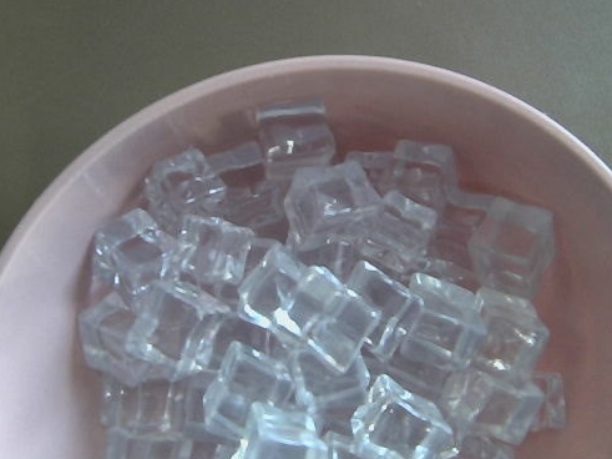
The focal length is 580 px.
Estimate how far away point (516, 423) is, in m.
0.193
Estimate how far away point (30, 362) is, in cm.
17.3
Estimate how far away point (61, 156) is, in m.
0.239
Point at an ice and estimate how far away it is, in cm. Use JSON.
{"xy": [296, 136], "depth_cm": 18.5}
